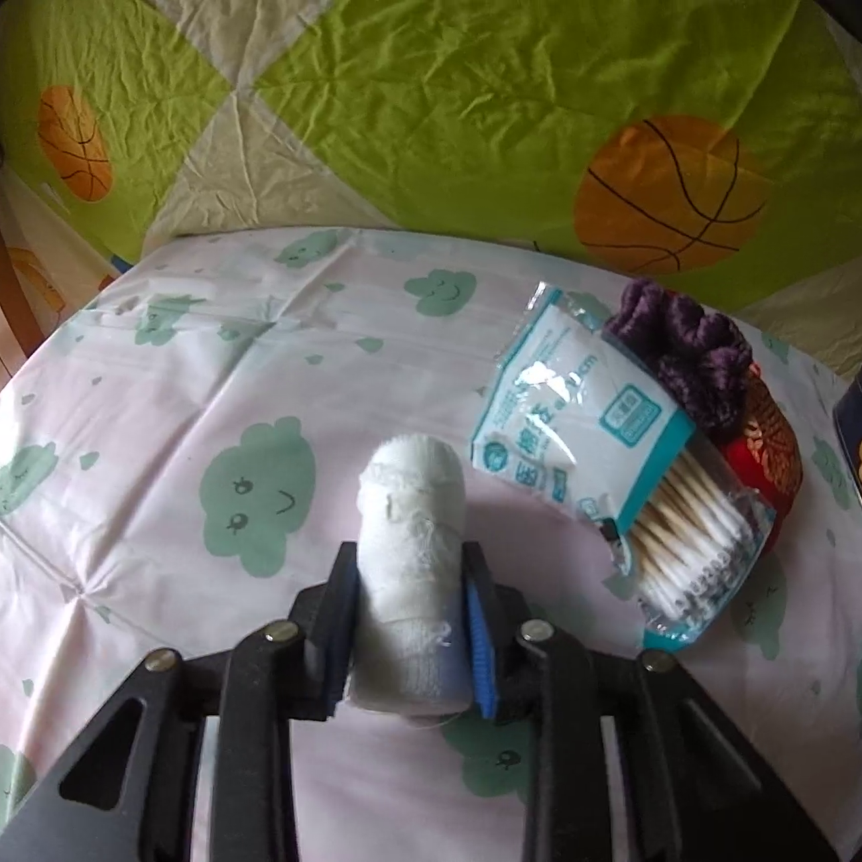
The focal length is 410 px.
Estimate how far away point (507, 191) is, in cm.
23.4
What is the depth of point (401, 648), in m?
0.09
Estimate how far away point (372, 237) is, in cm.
29.4
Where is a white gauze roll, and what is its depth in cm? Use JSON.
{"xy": [412, 654], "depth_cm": 8.6}
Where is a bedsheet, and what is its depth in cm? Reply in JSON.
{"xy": [83, 534], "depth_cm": 12.5}
